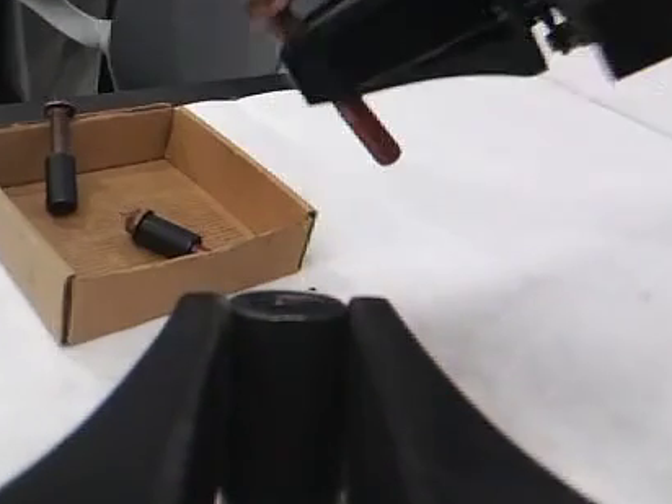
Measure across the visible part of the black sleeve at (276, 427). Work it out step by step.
Actual size ≈ 1.5 cm
Endpoints: (225, 424), (344, 431)
Size in the image = sqrt((344 - 225)^2 + (431 - 424)^2) = 119 px
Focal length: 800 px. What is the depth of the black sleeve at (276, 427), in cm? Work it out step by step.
Distance from the camera = focal length * actual size / size in the image = 800 * 1.5 / 119 = 10.1 cm
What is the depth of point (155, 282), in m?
0.398
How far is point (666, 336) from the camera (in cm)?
47.2
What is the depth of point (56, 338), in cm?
37.7
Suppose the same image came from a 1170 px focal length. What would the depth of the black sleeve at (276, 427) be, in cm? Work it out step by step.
Distance from the camera = focal length * actual size / size in the image = 1170 * 1.5 / 119 = 14.7 cm
